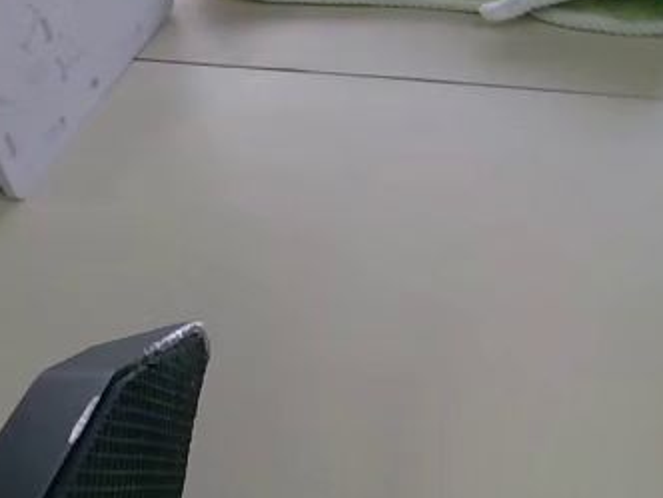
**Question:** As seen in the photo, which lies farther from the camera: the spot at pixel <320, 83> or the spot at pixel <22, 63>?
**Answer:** The spot at pixel <320, 83>

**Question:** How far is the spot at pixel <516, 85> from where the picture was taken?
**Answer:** 0.429 meters

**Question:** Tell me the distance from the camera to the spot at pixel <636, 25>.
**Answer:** 0.444 meters

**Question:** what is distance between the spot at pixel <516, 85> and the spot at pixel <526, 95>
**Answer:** 0.011 meters

